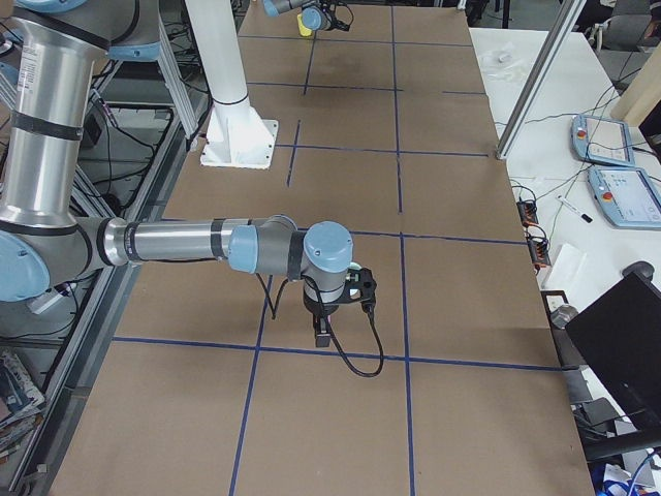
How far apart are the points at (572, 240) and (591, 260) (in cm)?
9.2
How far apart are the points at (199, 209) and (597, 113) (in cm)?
180.8
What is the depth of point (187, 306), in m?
1.094
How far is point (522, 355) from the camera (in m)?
1.011
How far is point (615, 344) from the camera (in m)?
0.845
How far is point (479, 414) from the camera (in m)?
0.929
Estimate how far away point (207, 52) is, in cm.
112.8
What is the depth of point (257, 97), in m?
1.662
